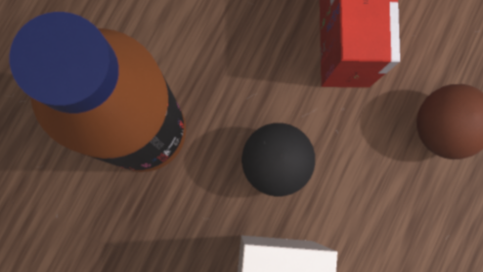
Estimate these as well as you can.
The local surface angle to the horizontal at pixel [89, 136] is 65°.
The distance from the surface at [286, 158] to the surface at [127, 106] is 10 centimetres.
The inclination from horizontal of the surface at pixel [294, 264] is 0°.
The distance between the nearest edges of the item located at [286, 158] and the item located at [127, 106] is 4 centimetres.
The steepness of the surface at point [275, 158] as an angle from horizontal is 11°.
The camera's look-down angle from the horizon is 81°.
